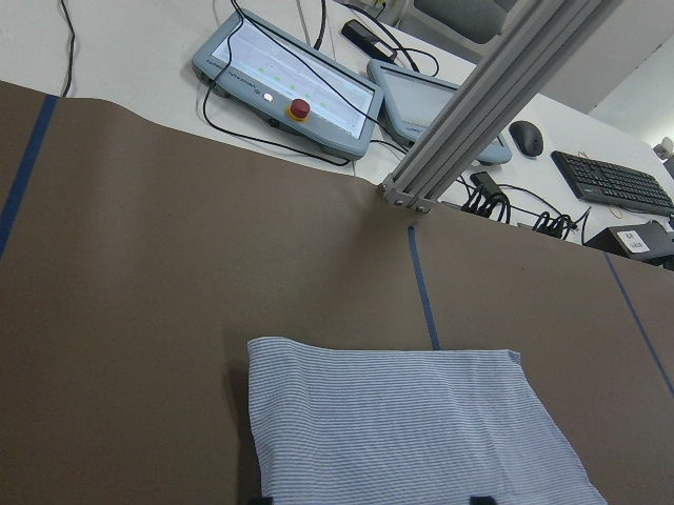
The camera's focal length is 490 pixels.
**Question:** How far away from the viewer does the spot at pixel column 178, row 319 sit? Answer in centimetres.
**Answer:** 39.6cm

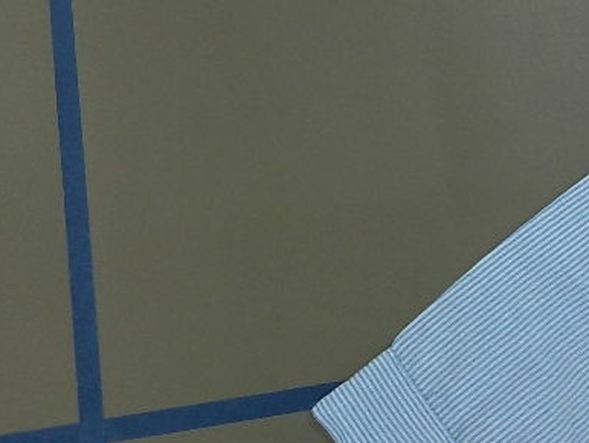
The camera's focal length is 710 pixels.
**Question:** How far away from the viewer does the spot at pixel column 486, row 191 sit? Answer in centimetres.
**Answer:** 32.8cm

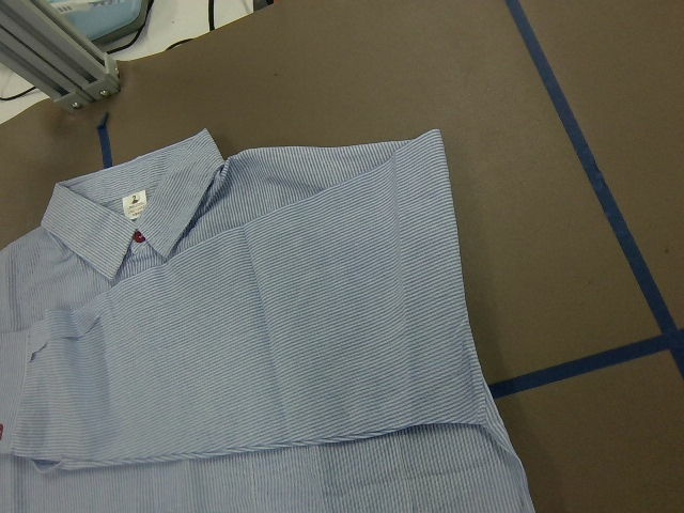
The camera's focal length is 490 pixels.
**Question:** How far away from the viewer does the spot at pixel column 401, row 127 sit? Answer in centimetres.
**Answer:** 41.6cm

